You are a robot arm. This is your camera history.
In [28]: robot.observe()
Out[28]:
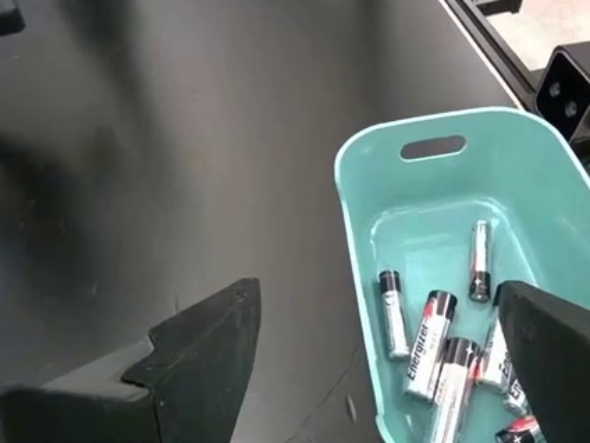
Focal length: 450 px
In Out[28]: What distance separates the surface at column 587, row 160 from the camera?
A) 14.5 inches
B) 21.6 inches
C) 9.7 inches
C
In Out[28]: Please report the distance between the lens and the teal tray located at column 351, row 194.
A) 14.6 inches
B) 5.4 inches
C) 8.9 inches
C
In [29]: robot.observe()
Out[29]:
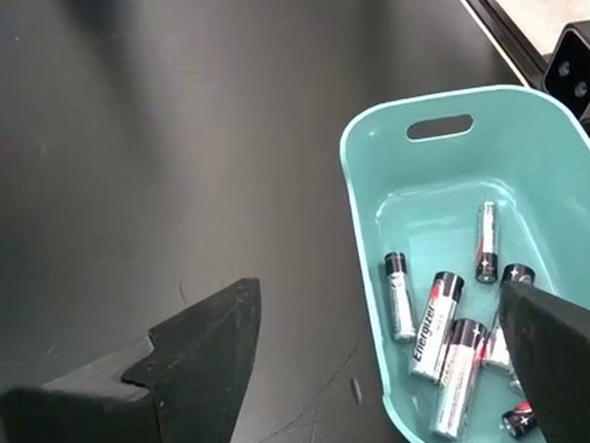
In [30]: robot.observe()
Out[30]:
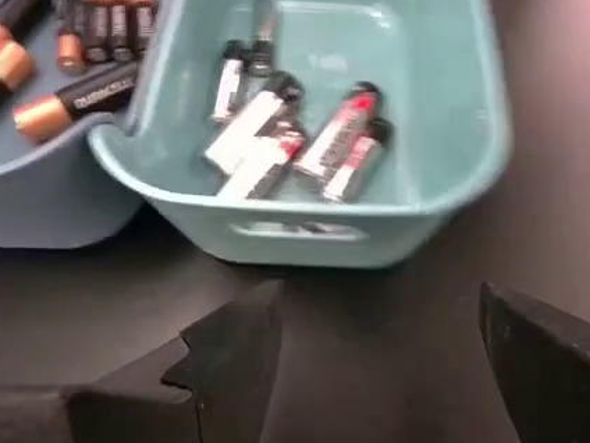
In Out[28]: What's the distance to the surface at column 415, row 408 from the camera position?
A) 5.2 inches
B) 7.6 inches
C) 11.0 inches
B
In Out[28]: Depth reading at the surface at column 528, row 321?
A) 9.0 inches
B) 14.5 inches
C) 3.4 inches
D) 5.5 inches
C
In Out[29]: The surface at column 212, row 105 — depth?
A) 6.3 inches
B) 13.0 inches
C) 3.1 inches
B
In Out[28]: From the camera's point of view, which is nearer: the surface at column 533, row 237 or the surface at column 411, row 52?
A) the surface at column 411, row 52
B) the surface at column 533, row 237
B
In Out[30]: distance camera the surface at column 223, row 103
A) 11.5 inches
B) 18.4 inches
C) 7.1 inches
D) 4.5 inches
C
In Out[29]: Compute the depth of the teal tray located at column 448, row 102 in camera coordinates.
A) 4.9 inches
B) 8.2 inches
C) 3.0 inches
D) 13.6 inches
B
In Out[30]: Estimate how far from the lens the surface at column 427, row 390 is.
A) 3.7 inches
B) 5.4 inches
B
